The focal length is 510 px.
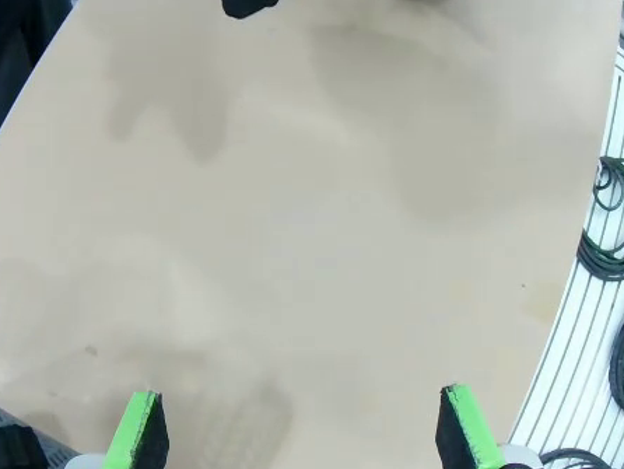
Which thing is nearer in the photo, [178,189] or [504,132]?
[178,189]

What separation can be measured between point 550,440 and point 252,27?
65.0 cm

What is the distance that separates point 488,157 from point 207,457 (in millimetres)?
402

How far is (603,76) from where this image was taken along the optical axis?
1.761 feet

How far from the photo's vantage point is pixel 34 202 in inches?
17.02

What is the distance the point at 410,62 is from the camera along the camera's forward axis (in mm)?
500

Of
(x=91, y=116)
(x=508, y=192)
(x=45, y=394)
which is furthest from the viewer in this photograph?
(x=508, y=192)

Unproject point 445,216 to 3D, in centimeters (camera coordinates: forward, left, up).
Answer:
(48.3, -13.0, 1.8)

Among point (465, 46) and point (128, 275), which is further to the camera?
point (465, 46)

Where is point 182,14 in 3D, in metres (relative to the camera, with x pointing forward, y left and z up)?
(0.474, 0.131, 0.225)

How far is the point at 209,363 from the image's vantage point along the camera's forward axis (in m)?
0.436

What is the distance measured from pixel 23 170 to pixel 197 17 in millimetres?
232

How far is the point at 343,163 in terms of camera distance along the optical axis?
1.561 ft

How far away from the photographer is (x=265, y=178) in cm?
46.4

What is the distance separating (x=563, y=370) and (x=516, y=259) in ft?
0.850

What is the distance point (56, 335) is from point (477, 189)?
1.414 ft

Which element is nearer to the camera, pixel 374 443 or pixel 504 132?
pixel 374 443

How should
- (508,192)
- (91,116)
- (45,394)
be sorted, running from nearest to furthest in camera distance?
(45,394) → (91,116) → (508,192)

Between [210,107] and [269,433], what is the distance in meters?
0.309

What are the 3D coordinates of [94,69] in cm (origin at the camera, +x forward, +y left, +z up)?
(45.5, 21.6, 16.6)

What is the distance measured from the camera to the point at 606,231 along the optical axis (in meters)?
0.661

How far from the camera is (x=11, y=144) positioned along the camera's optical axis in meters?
0.435

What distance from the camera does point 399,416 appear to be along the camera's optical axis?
0.453 metres
